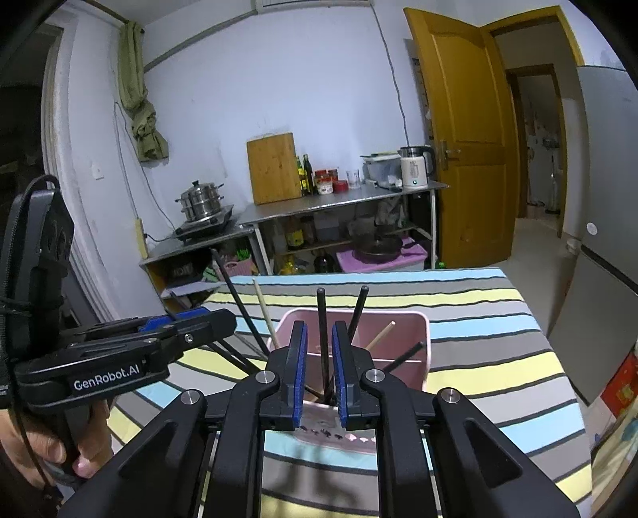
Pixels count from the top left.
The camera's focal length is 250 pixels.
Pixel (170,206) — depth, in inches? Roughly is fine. I'd say 59 inches.
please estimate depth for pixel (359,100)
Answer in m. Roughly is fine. It's roughly 1.35 meters from the lens.
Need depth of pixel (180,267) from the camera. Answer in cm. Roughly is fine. Pixel (180,267) sits about 135 centimeters away.
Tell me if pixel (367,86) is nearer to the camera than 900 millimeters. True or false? False
